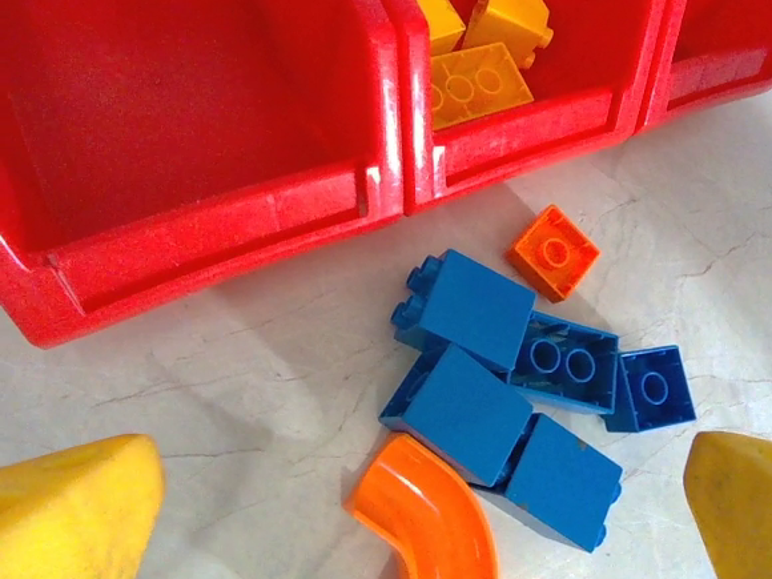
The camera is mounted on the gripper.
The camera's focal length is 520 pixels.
<question>Which has fewer pixel columns between it and the image's left edge: the small orange brick located at (551, 256) or the curved orange lego located at (413, 499)?</question>
<answer>The curved orange lego</answer>
<question>Suppose the camera faces due south. Is the curved orange lego located at (413, 499) on the east or west side of the small orange brick located at (551, 256)?</question>
<answer>East</answer>
<question>Calling sorted(objects, key=lambda o: o.y) on pixel coordinates with y pointing down, which is last, the curved orange lego located at (413, 499) or the small orange brick located at (551, 256)?</question>
<answer>The curved orange lego</answer>
